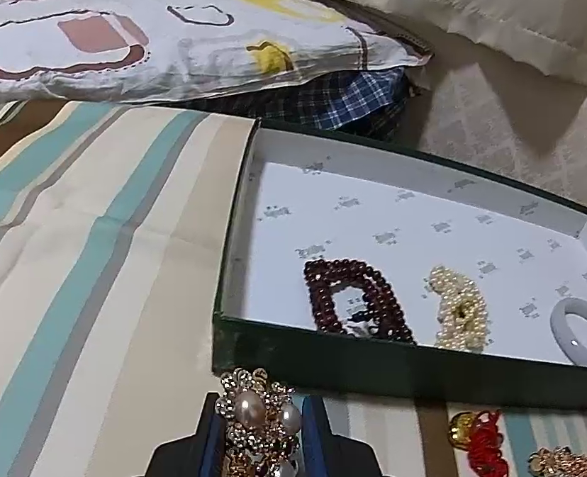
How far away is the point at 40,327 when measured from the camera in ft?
0.562

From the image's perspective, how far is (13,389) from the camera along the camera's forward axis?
5.62 inches

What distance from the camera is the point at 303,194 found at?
1.016ft

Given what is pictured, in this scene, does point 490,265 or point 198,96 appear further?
point 198,96

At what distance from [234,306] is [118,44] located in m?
0.533

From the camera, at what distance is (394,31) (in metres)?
0.966

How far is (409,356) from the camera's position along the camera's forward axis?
16.3 centimetres

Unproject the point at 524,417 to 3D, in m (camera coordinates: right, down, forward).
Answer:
(0.119, 0.086, 0.186)

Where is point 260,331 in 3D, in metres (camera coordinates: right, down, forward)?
(-0.012, 0.033, 0.155)

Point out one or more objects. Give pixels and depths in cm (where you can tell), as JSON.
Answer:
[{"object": "bed", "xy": [39, 34], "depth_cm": 51.0}, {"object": "red cord charm", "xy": [483, 456]}, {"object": "pearl brooch", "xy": [262, 456], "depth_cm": 10.5}]

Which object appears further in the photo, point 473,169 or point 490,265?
point 473,169

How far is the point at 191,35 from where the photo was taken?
65.2 centimetres

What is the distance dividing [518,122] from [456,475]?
919mm

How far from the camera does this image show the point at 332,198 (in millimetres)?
313

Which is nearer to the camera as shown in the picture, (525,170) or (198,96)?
(198,96)

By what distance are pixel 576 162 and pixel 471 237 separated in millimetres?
706

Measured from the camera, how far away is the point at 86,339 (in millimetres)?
173

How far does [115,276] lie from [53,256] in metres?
0.040
